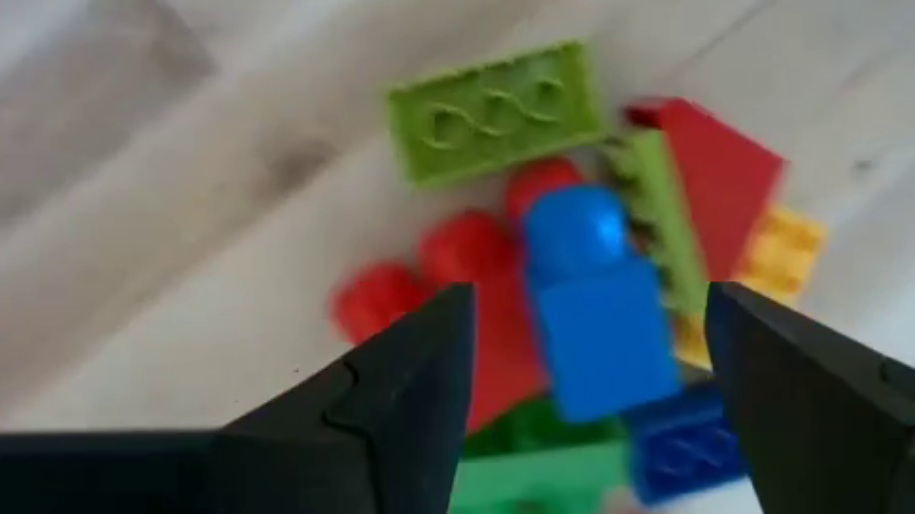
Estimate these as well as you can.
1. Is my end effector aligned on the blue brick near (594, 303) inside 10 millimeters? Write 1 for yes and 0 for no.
0
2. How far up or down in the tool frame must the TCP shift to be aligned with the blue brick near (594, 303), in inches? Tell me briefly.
It's 1.0 inches down.
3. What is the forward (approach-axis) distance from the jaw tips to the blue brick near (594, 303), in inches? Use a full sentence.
Counting only the direction the gripper points, the blue brick near (594, 303) is ahead of the jaw tips by 1.8 inches.
